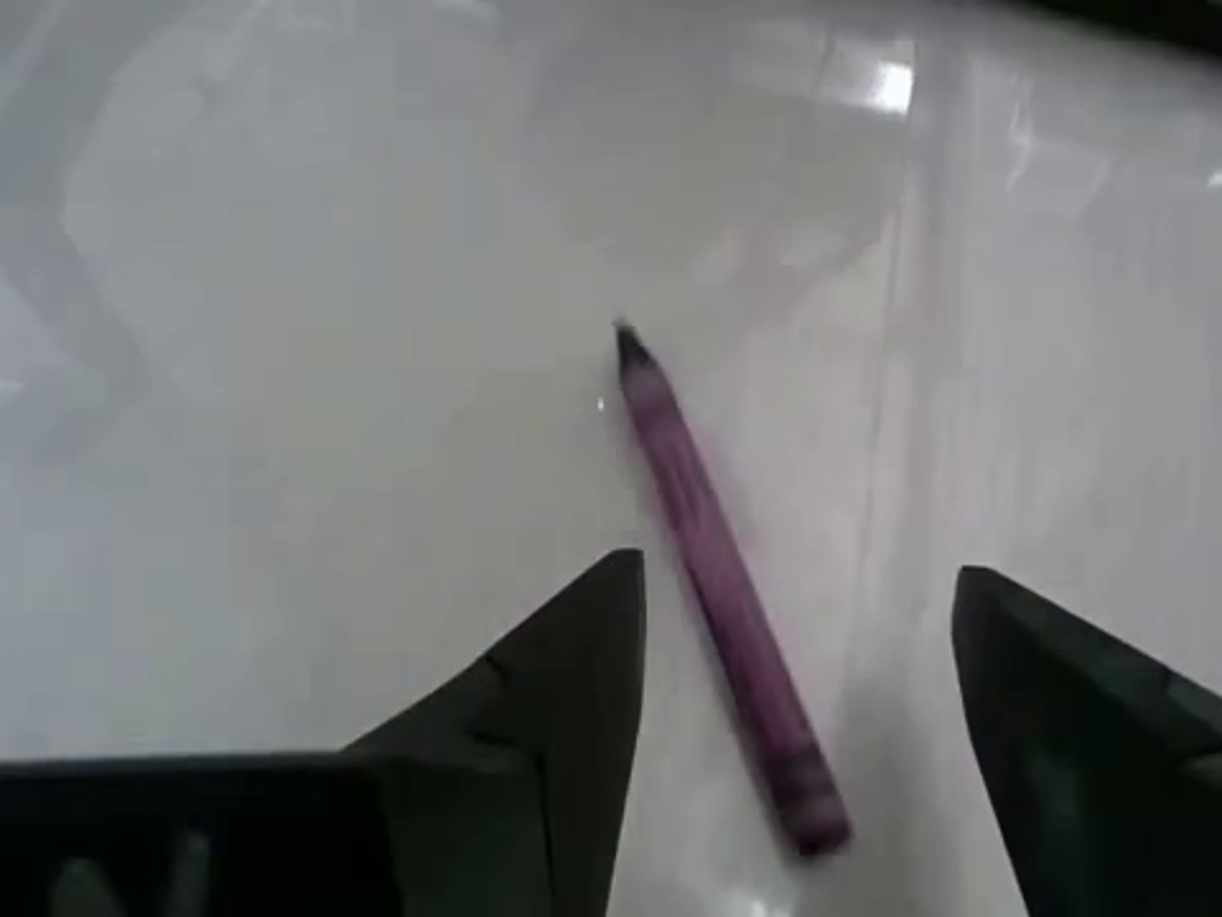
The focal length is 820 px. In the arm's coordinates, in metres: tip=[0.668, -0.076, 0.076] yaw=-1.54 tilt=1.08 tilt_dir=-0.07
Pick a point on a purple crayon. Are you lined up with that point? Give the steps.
Purple crayon: pixel (795, 767)
Going straight down, the gripper lands at: (765, 670)
Gap right in the image ≈ 0.005 m
Gap up in the image ≈ -0.014 m
Image right, in the arm's axes = (cos(yaw), sin(yaw)) = (cos(-1.54), sin(-1.54)) = (0.031, -1.000)
Image up, in the arm's axes = (-sin(yaw), cos(yaw)) = (1.000, 0.031)
Move = gap right × image right + gap up × image up = 0.005 × (0.031, -1.000) + (-0.014) × (1.000, 0.031) = (-0.014, -0.005) m
New position = tip + move = (0.668, -0.076) + (-0.014, -0.005) = (0.654, -0.081) m
Distance to move = √((-0.014)² + (-0.005)²) = 0.015 m
Lined up (within 0.02 m)? 0.015 < 0.02, so yes
